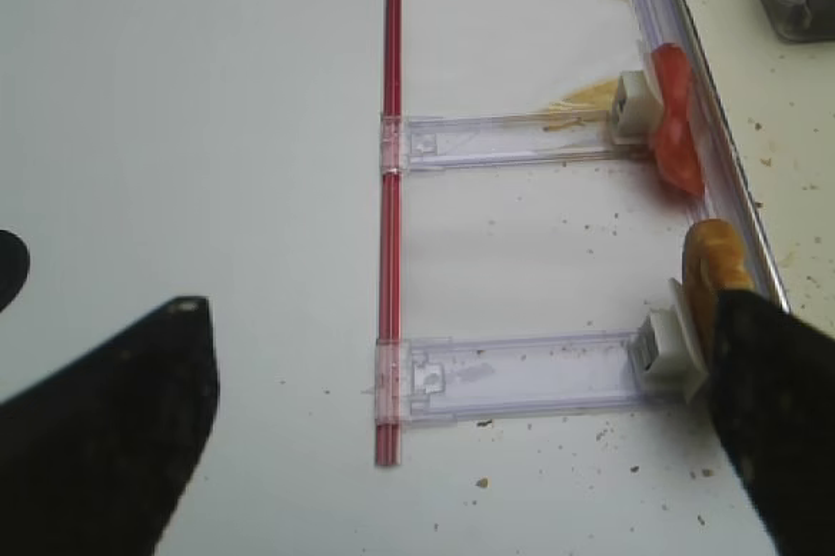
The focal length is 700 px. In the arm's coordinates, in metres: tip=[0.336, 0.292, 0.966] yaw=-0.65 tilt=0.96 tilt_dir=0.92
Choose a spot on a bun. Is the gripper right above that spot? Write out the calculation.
Bun: at (712, 245)
Going straight down, the gripper lands at: (458, 525)
Gap right in the image ≈ 0.098 m
Gap up in the image ≈ 0.084 m
Image right, in the arm's axes = (cos(yaw), sin(yaw)) = (cos(-0.65), sin(-0.65)) = (0.796, -0.605)
Image up, in the arm's axes = (-sin(yaw), cos(yaw)) = (0.605, 0.796)
Move = gap right × image right + gap up × image up = 0.098 × (0.796, -0.605) + 0.084 × (0.605, 0.796) = (0.129, 0.008) m
Goal = tip + move = (0.336, 0.292) + (0.129, 0.008) = (0.465, 0.300) m
Distance to move = √(0.129² + 0.008²) = 0.129 m
Lined up (within 0.02 m)? 0.129 ≥ 0.02, so no
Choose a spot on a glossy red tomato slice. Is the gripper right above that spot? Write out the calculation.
Glossy red tomato slice: at (675, 149)
Going straight down, the gripper lands at: (458, 525)
Gap right in the image ≈ 0.110 m
Gap up in the image ≈ 0.161 m
Image right, in the arm's axes = (cos(yaw), sin(yaw)) = (cos(-0.65), sin(-0.65)) = (0.796, -0.605)
Image up, in the arm's axes = (-sin(yaw), cos(yaw)) = (0.605, 0.796)
Move = gap right × image right + gap up × image up = 0.110 × (0.796, -0.605) + 0.161 × (0.605, 0.796) = (0.185, 0.062) m
Goal = tip + move = (0.336, 0.292) + (0.185, 0.062) = (0.521, 0.354) m
Distance to move = √(0.185² + 0.062²) = 0.195 m
Lined up (within 0.02 m)? 0.195 ≥ 0.02, so no
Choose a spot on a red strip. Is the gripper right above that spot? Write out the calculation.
Red strip: at (389, 288)
Going straight down, the gripper lands at: (458, 525)
Gap right in the image ≈ -0.034 m
Gap up in the image ≈ 0.110 m
Image right, in the arm's axes = (cos(yaw), sin(yaw)) = (cos(-0.65), sin(-0.65)) = (0.796, -0.605)
Image up, in the arm's axes = (-sin(yaw), cos(yaw)) = (0.605, 0.796)
Move = gap right × image right + gap up × image up = -0.034 × (0.796, -0.605) + 0.110 × (0.605, 0.796) = (0.039, 0.108) m
Goal = tip + move = (0.336, 0.292) + (0.039, 0.108) = (0.375, 0.400) m
Distance to move = √(0.039² + 0.108²) = 0.115 m
Lined up (within 0.02 m)? 0.115 ≥ 0.02, so no
